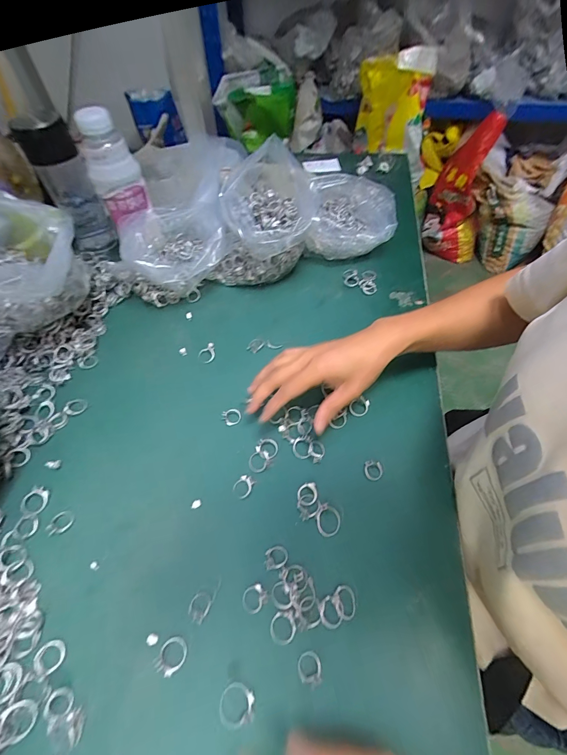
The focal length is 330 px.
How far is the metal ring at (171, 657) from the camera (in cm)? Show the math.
Edge pixels: (183, 638), (157, 672)
Real size: about 3.3 cm
Apparent size = sqrt((183 - 157)^2 + (672 - 638)^2) = 43 px
Distance = focal length * real size / apparent size = 330 * 3.3 / 43 = 25.3 cm
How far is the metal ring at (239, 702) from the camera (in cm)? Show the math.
Edge pixels: (236, 681), (236, 729)
Real size: about 3.5 cm
Apparent size = 729 - 681 = 48 px
Distance = focal length * real size / apparent size = 330 * 3.5 / 48 = 24.1 cm
